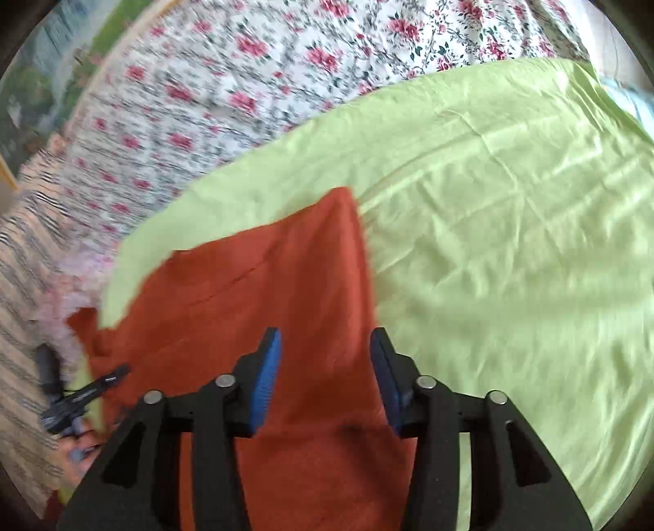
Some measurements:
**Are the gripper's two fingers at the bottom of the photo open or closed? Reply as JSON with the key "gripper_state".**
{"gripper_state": "open"}

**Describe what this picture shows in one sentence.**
A black gripper with blue-lined fingertips is over an orange-red cloth lying on a light green sheet, with floral and patterned fabrics around it and part of a second black device at the left.

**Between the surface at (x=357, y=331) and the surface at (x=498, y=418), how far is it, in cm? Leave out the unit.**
10.9

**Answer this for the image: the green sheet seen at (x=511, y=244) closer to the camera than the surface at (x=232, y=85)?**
yes

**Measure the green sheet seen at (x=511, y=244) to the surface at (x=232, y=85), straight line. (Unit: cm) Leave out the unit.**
42.7

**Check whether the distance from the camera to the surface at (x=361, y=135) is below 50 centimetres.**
yes

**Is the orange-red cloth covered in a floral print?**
No, it's plain.

